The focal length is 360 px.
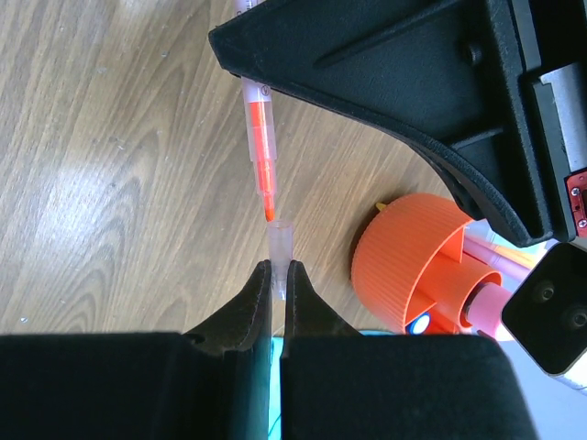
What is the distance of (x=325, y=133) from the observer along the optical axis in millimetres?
314

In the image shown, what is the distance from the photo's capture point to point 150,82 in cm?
22.7

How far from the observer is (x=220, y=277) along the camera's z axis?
313mm

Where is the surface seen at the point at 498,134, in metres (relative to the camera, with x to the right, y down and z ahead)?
(0.061, -0.026, 0.107)

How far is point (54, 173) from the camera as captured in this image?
21.8cm

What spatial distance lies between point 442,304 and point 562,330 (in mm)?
212

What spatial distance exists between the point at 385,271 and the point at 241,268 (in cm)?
13.1

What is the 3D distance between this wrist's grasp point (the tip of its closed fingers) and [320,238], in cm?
21.2

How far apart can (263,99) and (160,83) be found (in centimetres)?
14.3

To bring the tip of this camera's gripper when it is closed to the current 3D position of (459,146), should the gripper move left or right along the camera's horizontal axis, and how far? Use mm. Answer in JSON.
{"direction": "right", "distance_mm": 56}

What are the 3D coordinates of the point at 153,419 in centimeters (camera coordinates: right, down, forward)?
(-1.4, 1.9, 3.4)

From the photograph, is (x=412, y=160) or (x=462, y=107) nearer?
(x=462, y=107)

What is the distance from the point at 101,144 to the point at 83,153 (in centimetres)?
1.2

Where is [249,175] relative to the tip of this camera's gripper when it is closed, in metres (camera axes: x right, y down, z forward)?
(-0.031, -0.057, 0.141)

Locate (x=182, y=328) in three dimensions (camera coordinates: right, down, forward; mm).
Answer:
(-98, 93, 313)

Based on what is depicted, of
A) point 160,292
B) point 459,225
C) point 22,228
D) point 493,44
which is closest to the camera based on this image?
point 493,44

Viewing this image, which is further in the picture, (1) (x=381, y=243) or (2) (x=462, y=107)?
(1) (x=381, y=243)

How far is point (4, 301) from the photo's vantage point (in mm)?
230

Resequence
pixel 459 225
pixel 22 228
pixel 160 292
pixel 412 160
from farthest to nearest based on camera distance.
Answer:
pixel 412 160 → pixel 459 225 → pixel 160 292 → pixel 22 228

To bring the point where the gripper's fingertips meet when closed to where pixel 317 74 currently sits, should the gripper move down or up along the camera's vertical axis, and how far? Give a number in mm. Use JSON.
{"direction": "up", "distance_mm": 66}

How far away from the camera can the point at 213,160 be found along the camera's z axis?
26.9cm

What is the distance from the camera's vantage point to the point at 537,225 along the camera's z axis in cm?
10.7

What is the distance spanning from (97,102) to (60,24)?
0.138 feet

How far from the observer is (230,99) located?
25.8 centimetres

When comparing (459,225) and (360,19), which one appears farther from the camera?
(459,225)

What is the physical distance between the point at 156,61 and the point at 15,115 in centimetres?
8.4

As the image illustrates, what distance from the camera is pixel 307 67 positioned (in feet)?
0.368
